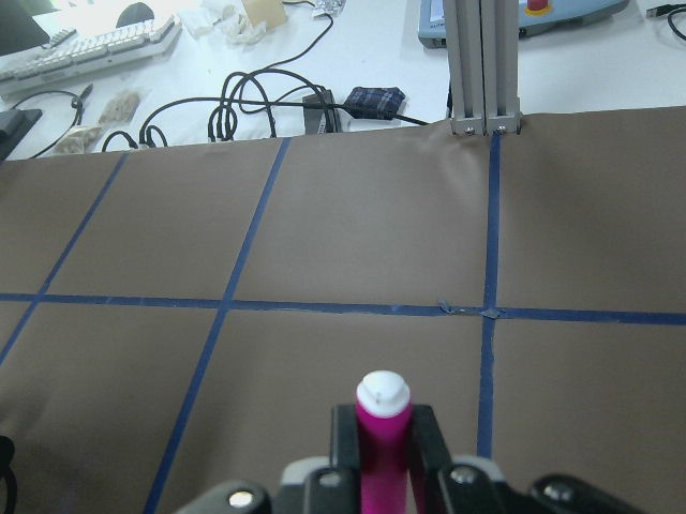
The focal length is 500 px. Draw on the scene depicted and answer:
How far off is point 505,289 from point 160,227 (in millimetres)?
387

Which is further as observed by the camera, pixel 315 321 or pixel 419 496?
pixel 315 321

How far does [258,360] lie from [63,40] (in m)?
1.11

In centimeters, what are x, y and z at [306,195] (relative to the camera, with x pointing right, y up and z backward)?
(-4.3, 6.7, -54.4)

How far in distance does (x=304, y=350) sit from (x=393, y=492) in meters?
0.28

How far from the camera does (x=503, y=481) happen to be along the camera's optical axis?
11.7 centimetres

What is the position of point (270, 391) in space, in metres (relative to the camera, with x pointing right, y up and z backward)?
(-0.062, -0.112, -0.415)

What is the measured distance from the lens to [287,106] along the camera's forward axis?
0.76m

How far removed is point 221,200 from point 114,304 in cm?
16.1

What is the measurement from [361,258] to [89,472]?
0.30 meters

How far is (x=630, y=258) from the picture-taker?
1.320 ft

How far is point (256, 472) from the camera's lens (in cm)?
37.7

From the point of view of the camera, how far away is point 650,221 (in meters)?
0.42

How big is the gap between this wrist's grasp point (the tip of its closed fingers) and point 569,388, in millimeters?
248

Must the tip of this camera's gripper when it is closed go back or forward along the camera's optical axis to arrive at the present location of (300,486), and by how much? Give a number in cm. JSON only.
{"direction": "back", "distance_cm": 4.7}

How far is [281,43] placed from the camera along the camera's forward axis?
914mm

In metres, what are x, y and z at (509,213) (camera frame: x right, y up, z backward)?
(0.152, 0.040, -0.460)

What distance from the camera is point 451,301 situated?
0.42 m

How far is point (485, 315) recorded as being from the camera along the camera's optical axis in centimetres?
40.5

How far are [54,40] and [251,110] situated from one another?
727mm

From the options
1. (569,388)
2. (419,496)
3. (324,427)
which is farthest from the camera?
(324,427)

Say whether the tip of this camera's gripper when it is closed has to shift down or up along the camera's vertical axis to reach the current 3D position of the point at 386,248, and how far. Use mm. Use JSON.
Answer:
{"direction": "up", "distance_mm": 65}

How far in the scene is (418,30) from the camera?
0.78 meters

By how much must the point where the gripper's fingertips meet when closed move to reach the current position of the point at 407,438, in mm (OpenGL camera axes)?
(7, 4, 14)

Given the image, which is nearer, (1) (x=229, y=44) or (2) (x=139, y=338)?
(2) (x=139, y=338)

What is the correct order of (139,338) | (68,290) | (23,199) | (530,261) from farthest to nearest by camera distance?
(23,199)
(68,290)
(139,338)
(530,261)

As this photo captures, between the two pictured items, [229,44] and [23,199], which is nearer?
[23,199]
